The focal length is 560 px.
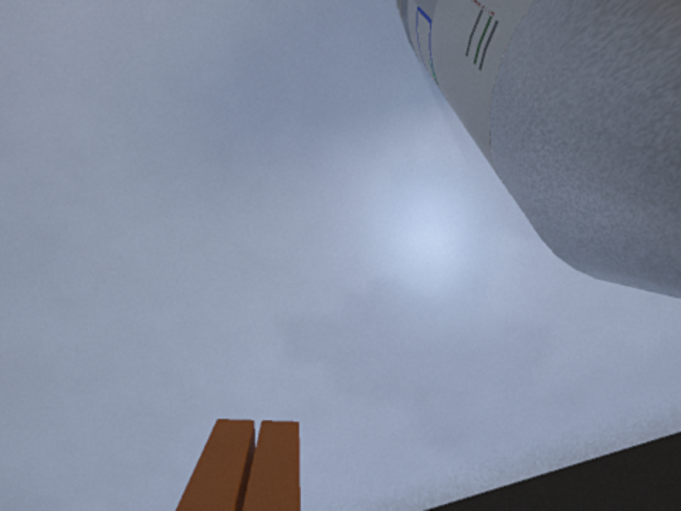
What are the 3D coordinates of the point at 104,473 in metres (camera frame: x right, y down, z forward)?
(-0.143, 0.132, 0.339)

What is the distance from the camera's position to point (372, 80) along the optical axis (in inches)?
8.54

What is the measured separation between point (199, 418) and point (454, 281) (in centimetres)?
16.2

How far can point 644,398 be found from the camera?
1.093 ft

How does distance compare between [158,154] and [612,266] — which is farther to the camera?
[158,154]

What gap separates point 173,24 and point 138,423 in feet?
0.72

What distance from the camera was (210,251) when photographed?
0.26 metres

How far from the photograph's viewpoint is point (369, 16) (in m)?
0.20

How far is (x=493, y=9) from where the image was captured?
4.49 inches

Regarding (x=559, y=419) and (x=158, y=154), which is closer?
(x=158, y=154)

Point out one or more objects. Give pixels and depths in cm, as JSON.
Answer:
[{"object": "bottle", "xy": [634, 134], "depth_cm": 7.8}]

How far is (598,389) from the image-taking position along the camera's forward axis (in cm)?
32.6

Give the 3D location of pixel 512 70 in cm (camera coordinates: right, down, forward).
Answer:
(3.0, -3.3, 9.9)

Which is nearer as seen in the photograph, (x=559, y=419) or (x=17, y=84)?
(x=17, y=84)

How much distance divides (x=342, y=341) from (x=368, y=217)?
0.244 ft

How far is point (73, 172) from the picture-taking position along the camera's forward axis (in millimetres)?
230

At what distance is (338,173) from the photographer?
0.24 meters
